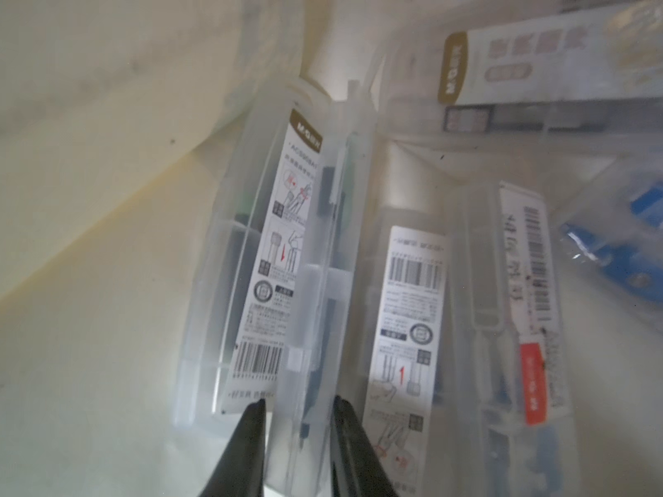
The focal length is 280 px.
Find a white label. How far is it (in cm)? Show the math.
Pixel: (412, 344)
Edges: (371, 358), (436, 365)
Apparent size = sqrt((436 - 371)**2 + (365 - 358)**2) = 65 px
Physical size ~ 2.8 cm
Depth = focal length * physical size / apparent size = 280 * 2.8 / 65 = 12.1 cm
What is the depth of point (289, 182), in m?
0.117
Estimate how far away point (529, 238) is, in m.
0.106
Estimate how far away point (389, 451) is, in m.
0.116
